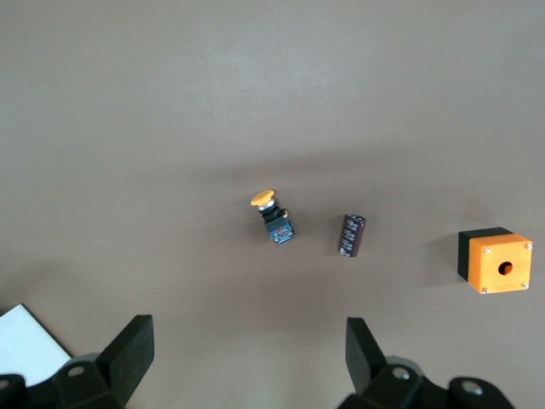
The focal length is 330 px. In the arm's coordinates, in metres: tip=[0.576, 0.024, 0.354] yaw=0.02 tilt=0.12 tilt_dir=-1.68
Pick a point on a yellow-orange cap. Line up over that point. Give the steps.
Yellow-orange cap: pixel (261, 198)
Where the gripper would land: (268, 194)
Offset right in the image ≈ -0.009 m
Offset up in the image ≈ -0.006 m
Image right, in the arm's axes = (cos(yaw), sin(yaw)) = (cos(0.02), sin(0.02)) = (1.000, 0.020)
Image up, in the arm's axes = (-sin(yaw), cos(yaw)) = (-0.020, 1.000)
Move = offset right × image right + offset up × image up = -0.009 × (1.000, 0.020) + (-0.006) × (-0.020, 1.000) = (-0.009, -0.006) m
Target = tip + move = (0.576, 0.024) + (-0.009, -0.006) = (0.567, 0.018) m
Distance to move = √((-0.009)² + (-0.006)²) = 0.011 m
Already lined up (within 0.02 m)? 0.011 < 0.02, so yes
